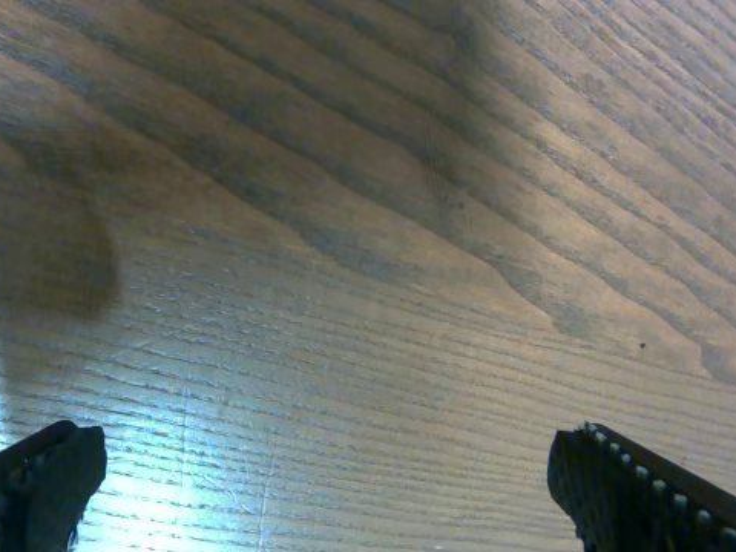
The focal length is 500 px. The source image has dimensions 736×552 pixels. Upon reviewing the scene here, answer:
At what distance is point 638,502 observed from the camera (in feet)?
0.260

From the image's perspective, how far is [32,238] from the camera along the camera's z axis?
107mm

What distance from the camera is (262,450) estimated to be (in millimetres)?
140

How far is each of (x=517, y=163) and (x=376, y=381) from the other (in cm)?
7.9

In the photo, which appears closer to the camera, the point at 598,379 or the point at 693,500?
the point at 693,500

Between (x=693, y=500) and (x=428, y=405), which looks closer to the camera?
(x=693, y=500)

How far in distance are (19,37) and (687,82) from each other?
0.201 metres

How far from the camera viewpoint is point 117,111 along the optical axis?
0.110 metres

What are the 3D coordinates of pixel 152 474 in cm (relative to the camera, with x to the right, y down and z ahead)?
(-5.8, 5.3, 12.8)

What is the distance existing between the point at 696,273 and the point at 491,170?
0.341 ft

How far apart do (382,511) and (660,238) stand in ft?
0.450

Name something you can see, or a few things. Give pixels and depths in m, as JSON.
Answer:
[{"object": "bench", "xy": [298, 230], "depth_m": 0.132}]

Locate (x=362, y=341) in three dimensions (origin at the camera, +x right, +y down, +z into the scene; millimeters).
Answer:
(-2, 19, 146)

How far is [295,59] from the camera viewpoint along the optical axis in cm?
12.4

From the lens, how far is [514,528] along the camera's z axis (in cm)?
18.5

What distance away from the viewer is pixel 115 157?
0.111 meters

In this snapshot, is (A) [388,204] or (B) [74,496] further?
(A) [388,204]

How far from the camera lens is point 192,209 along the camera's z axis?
0.395 ft
